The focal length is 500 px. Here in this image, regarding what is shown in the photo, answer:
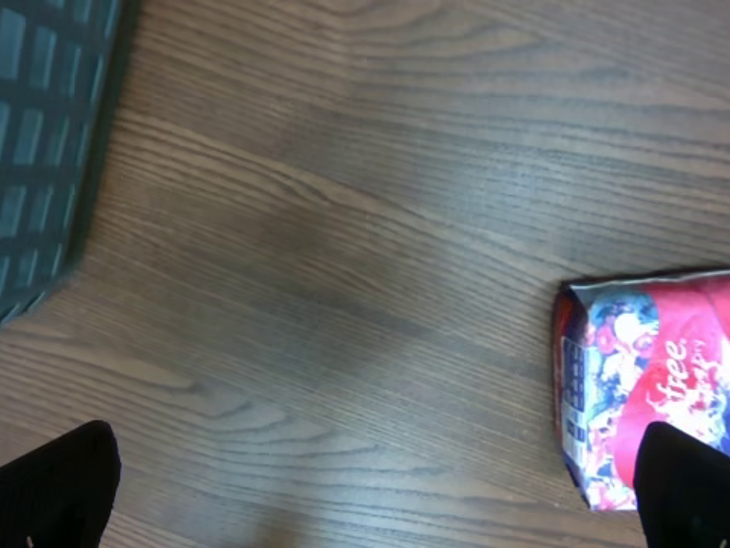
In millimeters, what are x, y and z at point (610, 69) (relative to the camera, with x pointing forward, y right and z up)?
(298, 149, 124)

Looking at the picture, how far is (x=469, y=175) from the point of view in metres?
0.31

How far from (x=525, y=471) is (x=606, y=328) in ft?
0.43

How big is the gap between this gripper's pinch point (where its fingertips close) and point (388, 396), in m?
0.25

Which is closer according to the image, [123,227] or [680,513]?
[680,513]

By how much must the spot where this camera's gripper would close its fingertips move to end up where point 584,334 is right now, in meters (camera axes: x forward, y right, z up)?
(0.174, 0.121, 0.001)

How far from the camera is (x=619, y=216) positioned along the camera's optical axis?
0.31 metres

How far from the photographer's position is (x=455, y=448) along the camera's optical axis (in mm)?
341

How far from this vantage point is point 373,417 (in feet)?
1.12

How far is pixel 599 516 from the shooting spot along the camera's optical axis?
0.34m

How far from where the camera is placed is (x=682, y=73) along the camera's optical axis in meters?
0.29

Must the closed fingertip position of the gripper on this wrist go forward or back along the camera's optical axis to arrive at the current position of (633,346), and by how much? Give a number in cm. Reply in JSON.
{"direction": "forward", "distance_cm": 17.0}

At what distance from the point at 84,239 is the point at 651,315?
1.164 ft

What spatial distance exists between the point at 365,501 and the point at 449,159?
245 mm

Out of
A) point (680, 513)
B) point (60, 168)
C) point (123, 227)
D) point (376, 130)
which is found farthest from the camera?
point (123, 227)

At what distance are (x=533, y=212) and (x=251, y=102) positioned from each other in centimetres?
19.2

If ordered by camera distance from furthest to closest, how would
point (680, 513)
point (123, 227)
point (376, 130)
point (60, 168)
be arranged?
point (123, 227) → point (376, 130) → point (60, 168) → point (680, 513)

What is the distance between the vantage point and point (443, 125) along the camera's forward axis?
309 millimetres

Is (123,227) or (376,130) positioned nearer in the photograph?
(376,130)

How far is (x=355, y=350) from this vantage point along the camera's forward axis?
33.6 centimetres

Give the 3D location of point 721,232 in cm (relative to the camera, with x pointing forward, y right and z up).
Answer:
(30.8, 22.5, 2.6)

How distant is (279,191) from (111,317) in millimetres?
149

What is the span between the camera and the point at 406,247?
322 mm

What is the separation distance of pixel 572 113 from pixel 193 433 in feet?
1.09

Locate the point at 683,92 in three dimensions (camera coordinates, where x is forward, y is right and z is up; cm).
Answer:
(29.7, 19.4, 11.0)

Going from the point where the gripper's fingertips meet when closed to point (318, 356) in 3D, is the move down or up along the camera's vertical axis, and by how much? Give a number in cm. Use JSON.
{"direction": "down", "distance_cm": 2.3}

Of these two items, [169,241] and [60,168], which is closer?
[60,168]
